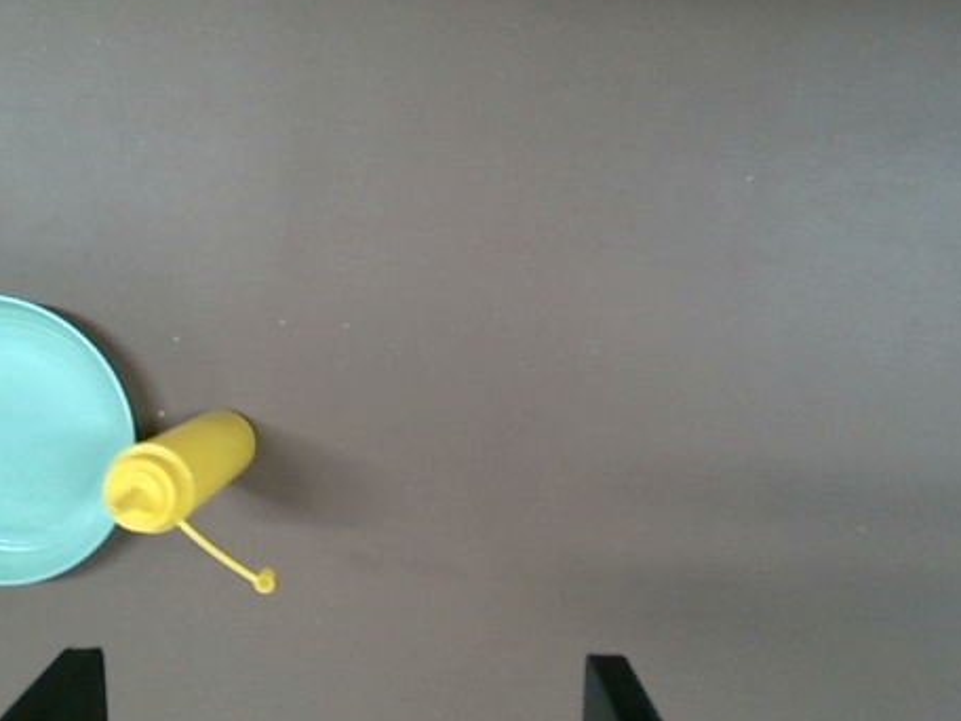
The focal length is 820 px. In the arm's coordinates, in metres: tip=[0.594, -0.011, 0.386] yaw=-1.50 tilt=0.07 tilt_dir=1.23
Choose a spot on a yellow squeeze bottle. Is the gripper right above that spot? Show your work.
Yellow squeeze bottle: pixel (159, 481)
Going straight down, the gripper lands at: (419, 412)
Offset right in the picture ≈ -0.126 m
Offset up in the picture ≈ -0.015 m
Picture right, in the arm's axes = (cos(yaw), sin(yaw)) = (cos(-1.50), sin(-1.50)) = (0.071, -0.997)
Picture up, in the arm's axes = (-sin(yaw), cos(yaw)) = (0.997, 0.071)
Move = offset right · picture right + offset up · picture up = -0.126 · (0.071, -0.997) + (-0.015) · (0.997, 0.071) = (-0.024, 0.125) m
Goal = tip + move = (0.594, -0.011) + (-0.024, 0.125) = (0.570, 0.114) m
Length of the move = √((-0.024)² + 0.125²) = 0.127 m
Lined up (within 0.02 m)? 0.127 ≥ 0.02, so no
